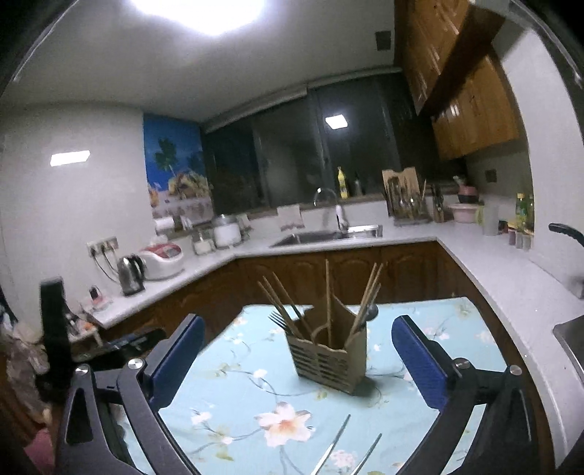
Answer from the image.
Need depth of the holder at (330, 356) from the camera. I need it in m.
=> Estimated at 0.366 m.
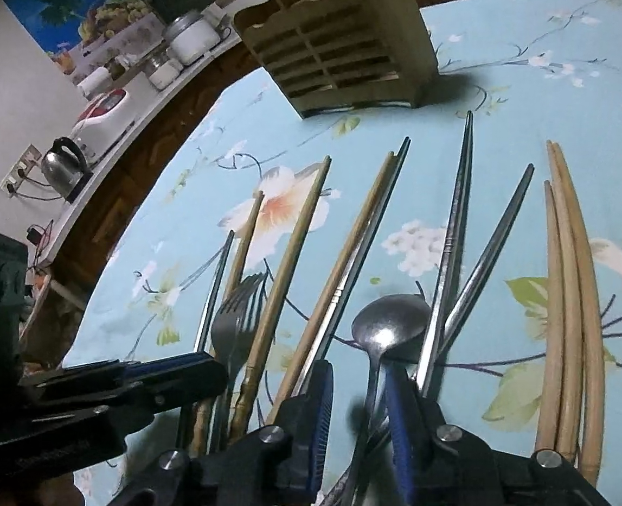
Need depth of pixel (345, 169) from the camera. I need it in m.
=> Estimated at 0.234 m.
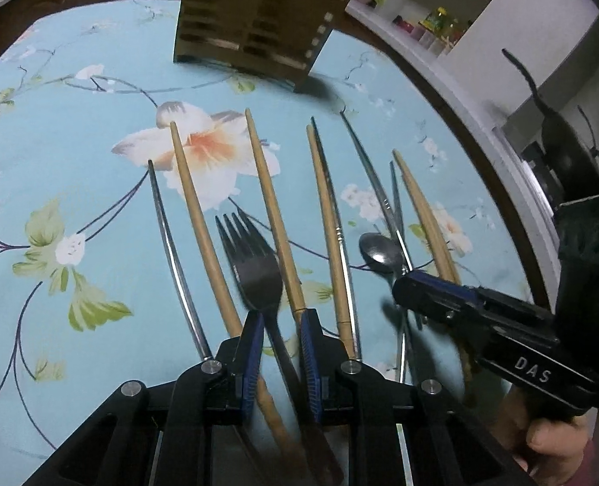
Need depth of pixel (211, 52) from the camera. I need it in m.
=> Estimated at 0.204 m.
